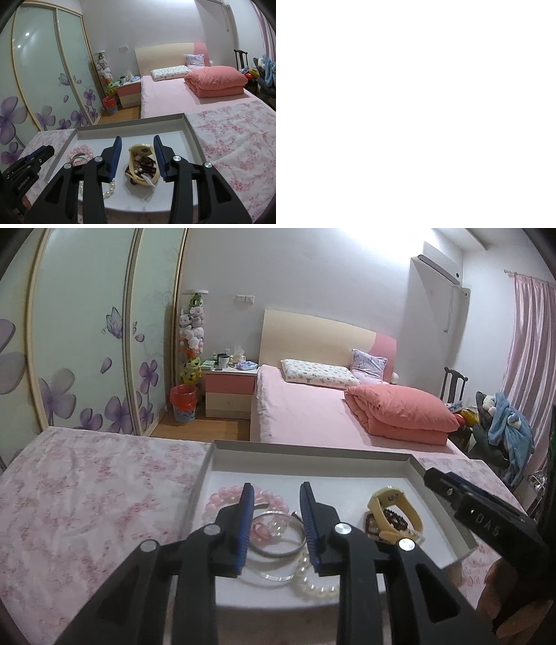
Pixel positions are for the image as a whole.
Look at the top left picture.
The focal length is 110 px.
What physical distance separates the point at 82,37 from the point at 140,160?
230.4 centimetres

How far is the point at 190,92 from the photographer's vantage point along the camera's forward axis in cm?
105.6

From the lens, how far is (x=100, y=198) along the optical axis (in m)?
0.042

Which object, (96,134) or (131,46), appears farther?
(131,46)

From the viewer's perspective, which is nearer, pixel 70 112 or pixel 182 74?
pixel 70 112

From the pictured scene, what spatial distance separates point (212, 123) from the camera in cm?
22.8

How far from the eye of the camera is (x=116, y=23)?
149.4 centimetres

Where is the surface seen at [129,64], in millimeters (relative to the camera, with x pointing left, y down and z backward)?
(167, -919, -1926)

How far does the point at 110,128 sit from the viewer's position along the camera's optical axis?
0.284 meters

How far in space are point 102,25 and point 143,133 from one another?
2272 mm

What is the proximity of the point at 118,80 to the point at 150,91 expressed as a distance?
3.280 ft

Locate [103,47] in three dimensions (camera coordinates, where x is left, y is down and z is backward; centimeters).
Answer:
(69.5, -127.6, -175.7)

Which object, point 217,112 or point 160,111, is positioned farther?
point 160,111

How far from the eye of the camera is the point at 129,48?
176.9 cm

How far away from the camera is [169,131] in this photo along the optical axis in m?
0.247

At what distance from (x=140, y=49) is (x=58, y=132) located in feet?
6.178

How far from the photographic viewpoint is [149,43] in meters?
1.693
